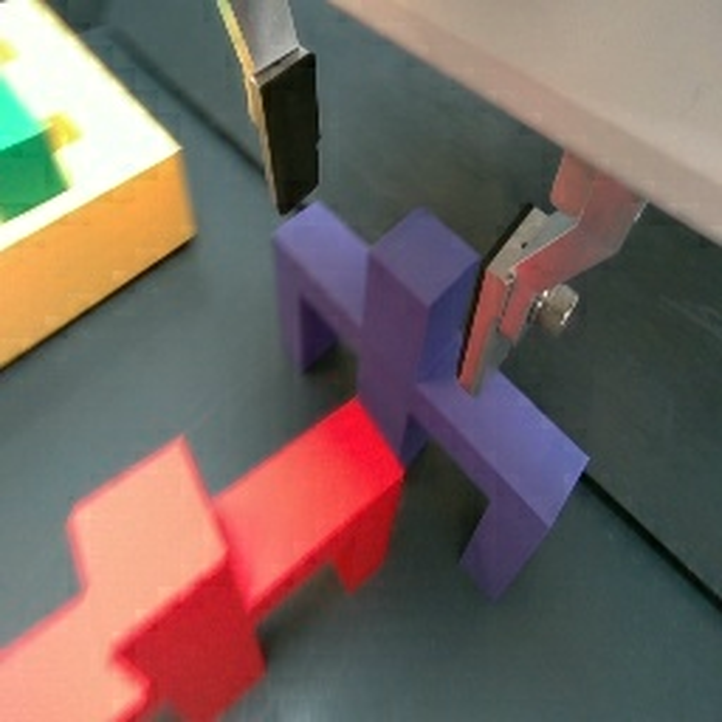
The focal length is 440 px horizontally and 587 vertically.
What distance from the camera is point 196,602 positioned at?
11.0 cm

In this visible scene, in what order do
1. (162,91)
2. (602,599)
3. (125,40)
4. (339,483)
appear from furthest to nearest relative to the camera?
1. (125,40)
2. (162,91)
3. (602,599)
4. (339,483)

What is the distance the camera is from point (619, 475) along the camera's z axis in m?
0.223

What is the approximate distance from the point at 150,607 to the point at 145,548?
0.011 m

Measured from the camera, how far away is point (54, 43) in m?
0.324

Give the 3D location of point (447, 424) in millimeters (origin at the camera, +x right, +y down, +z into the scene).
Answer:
(37, 19, 173)

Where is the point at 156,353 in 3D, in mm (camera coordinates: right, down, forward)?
(-117, -3, 261)

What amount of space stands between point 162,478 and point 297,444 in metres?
0.054

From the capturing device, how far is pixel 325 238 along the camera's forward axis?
0.217 metres

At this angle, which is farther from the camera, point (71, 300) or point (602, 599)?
point (71, 300)

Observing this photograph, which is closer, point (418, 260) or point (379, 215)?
point (418, 260)

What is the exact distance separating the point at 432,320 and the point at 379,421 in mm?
65

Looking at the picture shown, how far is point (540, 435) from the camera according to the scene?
17.0 centimetres

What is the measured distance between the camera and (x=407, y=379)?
180 millimetres

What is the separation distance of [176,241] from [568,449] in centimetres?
25.5

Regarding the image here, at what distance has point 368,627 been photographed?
0.197m

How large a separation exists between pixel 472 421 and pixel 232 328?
163mm

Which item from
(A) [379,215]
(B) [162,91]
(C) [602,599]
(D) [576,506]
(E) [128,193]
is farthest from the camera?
(B) [162,91]

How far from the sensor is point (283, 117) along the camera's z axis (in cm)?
15.3

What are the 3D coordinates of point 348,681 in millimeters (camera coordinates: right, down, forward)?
(-2, 102, 186)

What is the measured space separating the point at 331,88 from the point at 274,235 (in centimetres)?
13.8

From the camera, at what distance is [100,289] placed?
0.884 feet

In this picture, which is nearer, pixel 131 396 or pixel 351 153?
pixel 131 396
